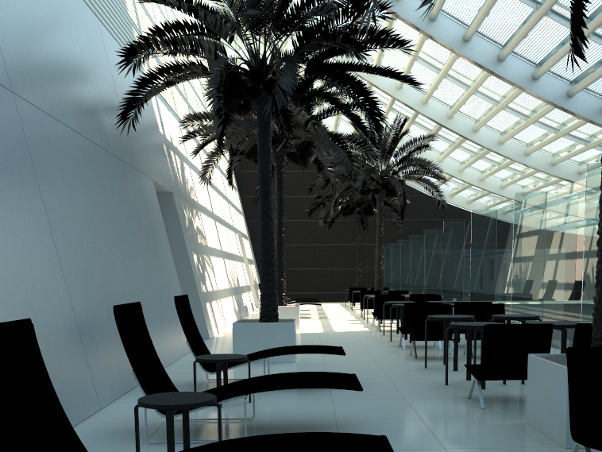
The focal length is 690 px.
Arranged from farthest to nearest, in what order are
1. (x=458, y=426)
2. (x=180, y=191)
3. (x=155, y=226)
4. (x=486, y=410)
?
(x=180, y=191) → (x=155, y=226) → (x=486, y=410) → (x=458, y=426)

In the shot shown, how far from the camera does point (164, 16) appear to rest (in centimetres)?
2264

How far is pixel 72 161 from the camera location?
8708 millimetres

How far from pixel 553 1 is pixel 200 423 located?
448 inches

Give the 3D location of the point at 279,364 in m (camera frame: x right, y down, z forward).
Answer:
(-0.35, 2.16, 10.73)

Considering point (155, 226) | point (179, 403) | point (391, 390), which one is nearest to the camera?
point (179, 403)

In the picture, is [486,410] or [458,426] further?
[486,410]

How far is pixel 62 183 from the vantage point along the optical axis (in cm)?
805

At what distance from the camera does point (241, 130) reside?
16068mm

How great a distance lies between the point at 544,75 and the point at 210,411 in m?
13.9

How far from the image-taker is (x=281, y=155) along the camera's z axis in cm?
1746

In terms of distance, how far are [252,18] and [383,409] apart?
6209mm

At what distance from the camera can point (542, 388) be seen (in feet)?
19.0

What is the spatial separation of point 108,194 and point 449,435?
20.3 feet

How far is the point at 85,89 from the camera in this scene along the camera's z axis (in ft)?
33.9

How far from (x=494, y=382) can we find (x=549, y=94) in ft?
36.2

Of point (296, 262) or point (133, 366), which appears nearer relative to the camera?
point (133, 366)

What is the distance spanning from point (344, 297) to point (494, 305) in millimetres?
24344

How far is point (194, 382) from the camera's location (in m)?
7.42

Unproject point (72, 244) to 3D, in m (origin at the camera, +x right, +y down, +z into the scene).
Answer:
(-2.50, 0.22, 7.79)

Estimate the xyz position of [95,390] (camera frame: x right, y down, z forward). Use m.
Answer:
(-2.15, 1.71, 7.13)

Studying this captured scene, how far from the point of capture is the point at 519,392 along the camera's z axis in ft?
25.6
